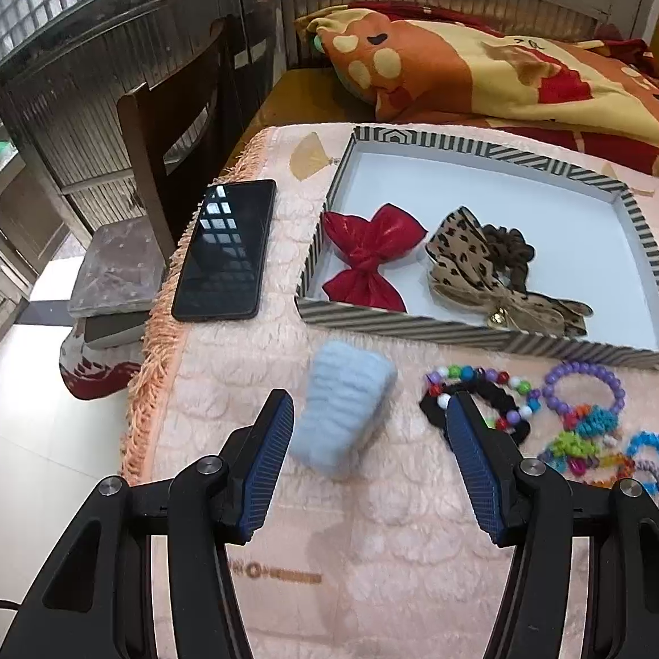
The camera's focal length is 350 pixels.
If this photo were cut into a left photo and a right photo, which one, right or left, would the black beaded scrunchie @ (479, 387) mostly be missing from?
left
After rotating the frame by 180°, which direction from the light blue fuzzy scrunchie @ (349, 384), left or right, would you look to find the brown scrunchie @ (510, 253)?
left
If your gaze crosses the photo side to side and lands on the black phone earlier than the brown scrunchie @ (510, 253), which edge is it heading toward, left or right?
right
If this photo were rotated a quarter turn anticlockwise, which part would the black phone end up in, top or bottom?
bottom
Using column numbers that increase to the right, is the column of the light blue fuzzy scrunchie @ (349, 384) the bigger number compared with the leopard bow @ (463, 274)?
no
